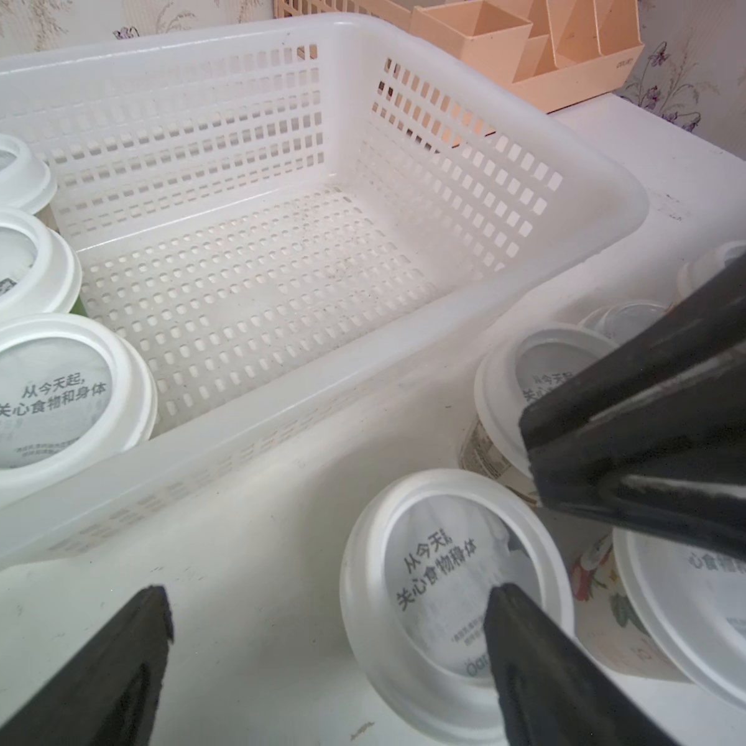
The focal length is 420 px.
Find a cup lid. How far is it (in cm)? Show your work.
Pixel: (448, 537)
Edges: (382, 697), (519, 499)
Apparent size = sqrt((519 - 382)^2 + (697 - 499)^2) = 241 px
True size ≈ 7.0 cm
Depth = focal length * true size / apparent size = 420 * 7.0 / 241 = 12.2 cm
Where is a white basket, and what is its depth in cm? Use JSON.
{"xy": [316, 200], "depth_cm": 34.9}
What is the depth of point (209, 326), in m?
0.27
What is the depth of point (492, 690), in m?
0.11
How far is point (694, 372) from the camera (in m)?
0.09
